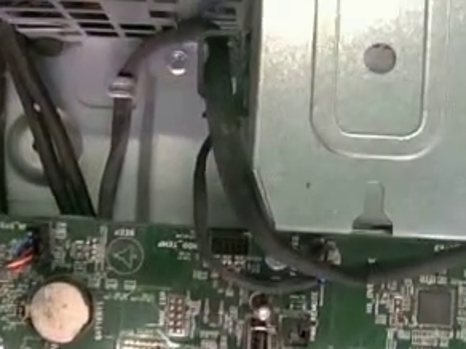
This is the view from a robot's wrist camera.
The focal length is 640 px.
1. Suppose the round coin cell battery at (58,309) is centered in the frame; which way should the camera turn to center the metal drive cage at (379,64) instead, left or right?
right
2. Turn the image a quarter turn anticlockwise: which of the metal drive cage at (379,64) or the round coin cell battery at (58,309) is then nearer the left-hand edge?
the metal drive cage
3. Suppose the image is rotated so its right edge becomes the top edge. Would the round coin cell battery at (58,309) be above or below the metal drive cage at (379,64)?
below
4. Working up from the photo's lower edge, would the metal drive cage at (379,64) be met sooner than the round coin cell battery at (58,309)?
no
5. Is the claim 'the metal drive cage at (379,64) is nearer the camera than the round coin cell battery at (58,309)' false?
no
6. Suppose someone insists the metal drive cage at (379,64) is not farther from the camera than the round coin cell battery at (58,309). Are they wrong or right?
right
